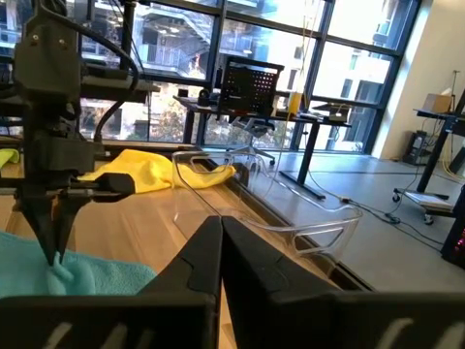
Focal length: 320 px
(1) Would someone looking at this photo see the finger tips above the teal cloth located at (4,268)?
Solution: yes
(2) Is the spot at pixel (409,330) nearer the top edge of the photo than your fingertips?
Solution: no
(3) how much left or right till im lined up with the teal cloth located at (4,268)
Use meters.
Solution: left by 0.215 m
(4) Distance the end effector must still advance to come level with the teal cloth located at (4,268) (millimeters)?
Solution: approx. 187 mm
